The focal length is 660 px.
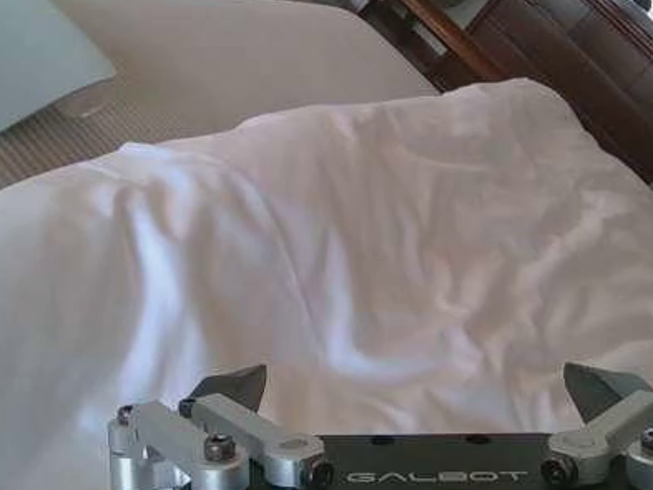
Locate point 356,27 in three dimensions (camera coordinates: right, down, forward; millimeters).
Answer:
(77, -549, 1640)

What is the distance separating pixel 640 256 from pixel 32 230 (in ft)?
3.151

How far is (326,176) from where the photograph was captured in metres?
0.488

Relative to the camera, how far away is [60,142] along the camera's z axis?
652mm

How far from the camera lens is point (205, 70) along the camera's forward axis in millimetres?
951

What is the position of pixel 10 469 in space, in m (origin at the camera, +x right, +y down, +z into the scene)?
(-0.123, 0.088, 0.269)

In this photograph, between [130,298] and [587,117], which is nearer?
[130,298]

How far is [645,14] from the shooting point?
10.309 ft

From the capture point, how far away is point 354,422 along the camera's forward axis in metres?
0.395

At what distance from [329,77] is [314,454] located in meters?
1.179

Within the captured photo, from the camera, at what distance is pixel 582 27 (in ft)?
9.479

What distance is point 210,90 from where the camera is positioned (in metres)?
0.917

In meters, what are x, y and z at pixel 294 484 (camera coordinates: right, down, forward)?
(-0.006, 0.047, 0.130)

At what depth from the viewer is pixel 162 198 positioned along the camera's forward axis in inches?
14.70

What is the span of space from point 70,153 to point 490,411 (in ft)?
1.493

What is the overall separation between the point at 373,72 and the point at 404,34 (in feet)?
7.300

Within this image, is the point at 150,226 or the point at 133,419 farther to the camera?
the point at 150,226

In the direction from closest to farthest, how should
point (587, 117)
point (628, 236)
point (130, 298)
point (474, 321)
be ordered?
point (130, 298)
point (474, 321)
point (628, 236)
point (587, 117)

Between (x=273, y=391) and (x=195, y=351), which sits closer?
(x=195, y=351)

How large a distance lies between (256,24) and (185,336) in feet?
3.254

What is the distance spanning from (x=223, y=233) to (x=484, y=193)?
46.0cm

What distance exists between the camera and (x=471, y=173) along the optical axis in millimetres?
772

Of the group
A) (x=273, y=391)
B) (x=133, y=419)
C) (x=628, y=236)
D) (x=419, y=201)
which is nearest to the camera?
(x=133, y=419)
